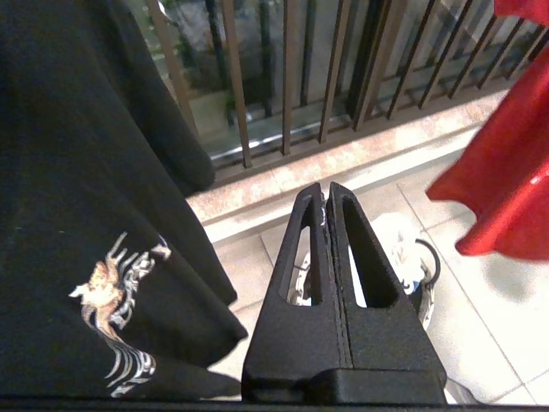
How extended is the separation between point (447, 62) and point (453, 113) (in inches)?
8.82

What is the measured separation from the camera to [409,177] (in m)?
1.449

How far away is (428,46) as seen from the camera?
3.480ft

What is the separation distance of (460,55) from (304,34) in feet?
2.020

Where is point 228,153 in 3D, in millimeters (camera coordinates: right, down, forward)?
(-137, -161, 1137)

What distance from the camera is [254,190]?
1163mm

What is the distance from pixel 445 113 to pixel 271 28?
78.4 centimetres

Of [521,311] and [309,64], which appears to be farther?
[521,311]

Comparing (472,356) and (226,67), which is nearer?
(226,67)

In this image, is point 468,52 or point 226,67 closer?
point 226,67

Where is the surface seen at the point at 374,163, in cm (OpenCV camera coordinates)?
(34.1, -14.3, 123.8)

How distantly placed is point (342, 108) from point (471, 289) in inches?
30.97

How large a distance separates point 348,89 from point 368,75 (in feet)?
0.297

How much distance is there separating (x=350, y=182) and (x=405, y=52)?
46.1 cm

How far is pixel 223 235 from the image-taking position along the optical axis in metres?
1.261

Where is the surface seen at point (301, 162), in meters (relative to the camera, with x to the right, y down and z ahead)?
(0.091, -0.141, 1.201)

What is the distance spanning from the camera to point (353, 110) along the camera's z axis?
117.9 cm

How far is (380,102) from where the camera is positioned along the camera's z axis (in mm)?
1194

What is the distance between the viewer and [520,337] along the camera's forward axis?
121.9cm

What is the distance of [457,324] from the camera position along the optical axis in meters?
1.233

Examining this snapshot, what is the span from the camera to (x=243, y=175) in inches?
45.88
